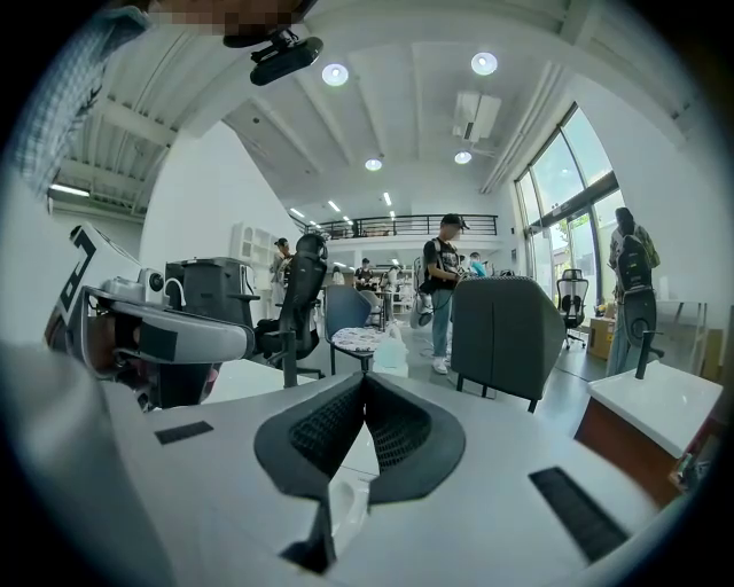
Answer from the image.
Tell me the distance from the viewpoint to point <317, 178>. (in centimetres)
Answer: Approximately 511.3 centimetres.
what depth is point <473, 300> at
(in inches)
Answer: Approximately 22.4 inches.
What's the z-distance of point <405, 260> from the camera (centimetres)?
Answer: Approximately 593.4 centimetres.
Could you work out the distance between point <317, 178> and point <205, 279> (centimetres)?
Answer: Approximately 538.2 centimetres.
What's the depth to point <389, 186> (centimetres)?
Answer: Approximately 516.6 centimetres.
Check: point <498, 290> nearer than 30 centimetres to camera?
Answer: No.
